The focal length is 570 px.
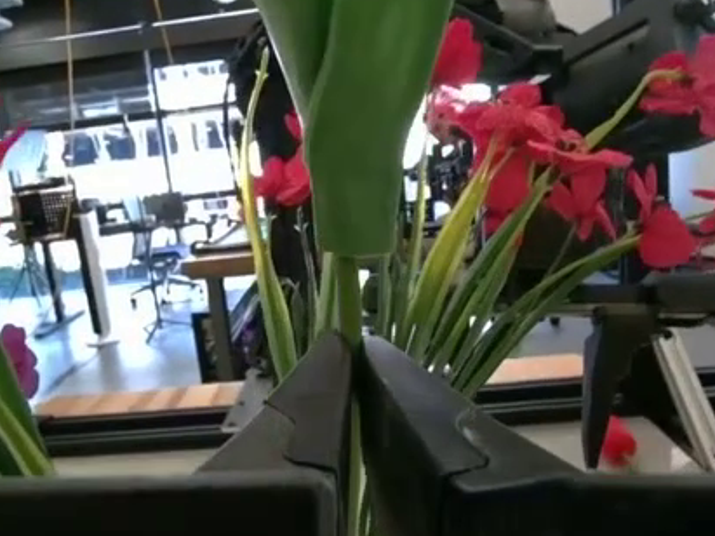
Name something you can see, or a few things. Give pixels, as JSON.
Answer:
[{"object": "thin green stem", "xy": [347, 296]}, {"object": "broad green leaf", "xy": [374, 103]}]

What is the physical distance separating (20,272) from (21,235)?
0.301 meters

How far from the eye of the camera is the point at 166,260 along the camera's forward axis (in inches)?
150.77

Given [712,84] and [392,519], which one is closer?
[392,519]

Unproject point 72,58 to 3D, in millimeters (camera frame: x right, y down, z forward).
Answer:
(-1996, -1470, 3734)

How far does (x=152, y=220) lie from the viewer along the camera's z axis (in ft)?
12.422

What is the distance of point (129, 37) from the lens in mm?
3737

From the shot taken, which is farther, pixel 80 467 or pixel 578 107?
pixel 80 467

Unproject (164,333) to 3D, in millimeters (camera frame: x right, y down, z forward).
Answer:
(-1344, 453, 3801)

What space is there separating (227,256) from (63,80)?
9.028 ft

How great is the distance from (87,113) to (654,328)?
4172 millimetres

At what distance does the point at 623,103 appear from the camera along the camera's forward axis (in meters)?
0.289

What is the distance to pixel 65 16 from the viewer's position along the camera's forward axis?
3.719 m

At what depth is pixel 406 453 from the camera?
7.1cm

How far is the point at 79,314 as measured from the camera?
13.042 ft

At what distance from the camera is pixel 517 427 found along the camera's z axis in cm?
61.2

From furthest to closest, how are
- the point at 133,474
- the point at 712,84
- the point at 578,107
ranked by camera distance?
the point at 133,474, the point at 578,107, the point at 712,84

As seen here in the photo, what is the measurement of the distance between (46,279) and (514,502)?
447.8 cm
